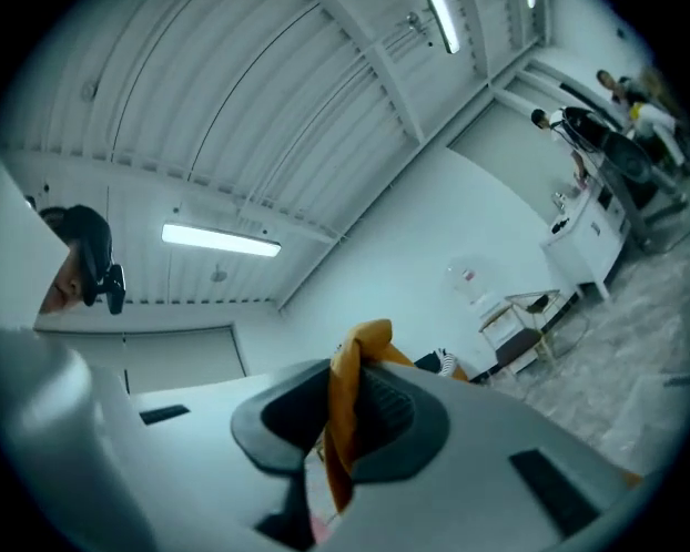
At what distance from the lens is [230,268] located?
2.072m

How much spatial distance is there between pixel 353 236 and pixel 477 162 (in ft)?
6.752

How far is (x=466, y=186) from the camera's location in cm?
162.7

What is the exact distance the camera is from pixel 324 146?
148.8 centimetres

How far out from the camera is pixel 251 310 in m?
2.864

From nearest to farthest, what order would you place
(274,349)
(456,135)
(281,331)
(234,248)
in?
(234,248)
(456,135)
(274,349)
(281,331)

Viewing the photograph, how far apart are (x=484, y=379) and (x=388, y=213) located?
7.919ft

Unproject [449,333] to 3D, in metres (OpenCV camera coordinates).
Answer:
(1.206, 0.660, 1.690)

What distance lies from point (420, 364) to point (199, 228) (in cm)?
266.7

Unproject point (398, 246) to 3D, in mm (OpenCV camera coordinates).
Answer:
(703, -383, 2104)

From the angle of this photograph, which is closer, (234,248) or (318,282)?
(234,248)

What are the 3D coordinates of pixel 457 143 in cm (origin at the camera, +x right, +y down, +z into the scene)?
(160.5, -187.6, 172.2)

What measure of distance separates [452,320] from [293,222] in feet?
7.230

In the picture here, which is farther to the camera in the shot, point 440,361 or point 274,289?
point 274,289

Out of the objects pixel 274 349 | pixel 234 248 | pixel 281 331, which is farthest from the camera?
pixel 281 331

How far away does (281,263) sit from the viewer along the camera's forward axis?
2.612m

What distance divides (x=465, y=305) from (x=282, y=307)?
3.195 metres

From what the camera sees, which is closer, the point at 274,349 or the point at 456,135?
the point at 456,135

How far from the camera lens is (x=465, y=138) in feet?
5.421

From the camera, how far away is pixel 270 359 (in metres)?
2.491

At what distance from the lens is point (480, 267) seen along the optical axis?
1.536m

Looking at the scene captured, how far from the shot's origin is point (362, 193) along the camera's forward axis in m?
2.332

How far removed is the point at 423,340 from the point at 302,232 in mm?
2025
